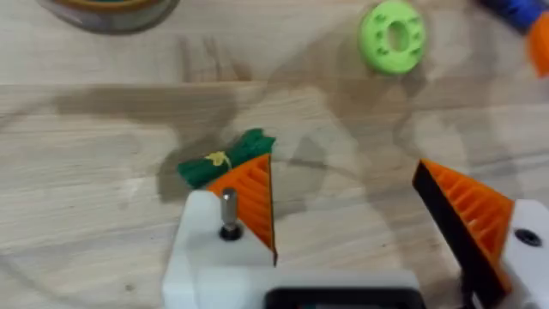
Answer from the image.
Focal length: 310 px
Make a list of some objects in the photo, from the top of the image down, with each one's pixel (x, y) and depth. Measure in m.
lime green plastic ring: [392, 36], 0.399 m
green bundle: [252, 143], 0.321 m

